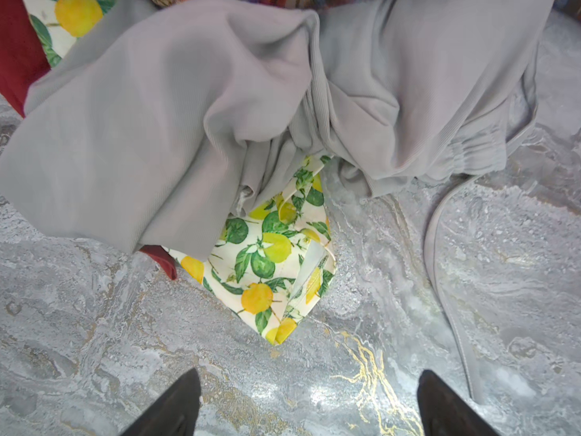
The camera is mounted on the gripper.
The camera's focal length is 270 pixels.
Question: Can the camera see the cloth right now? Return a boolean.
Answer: true

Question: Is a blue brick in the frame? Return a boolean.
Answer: false

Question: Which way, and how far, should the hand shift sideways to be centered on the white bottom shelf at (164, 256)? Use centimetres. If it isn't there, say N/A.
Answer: N/A

